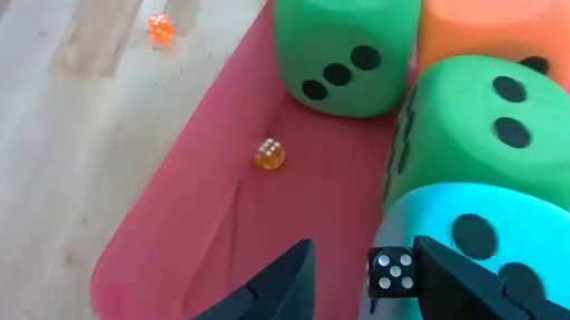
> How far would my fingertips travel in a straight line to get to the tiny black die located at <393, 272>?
0.8 cm
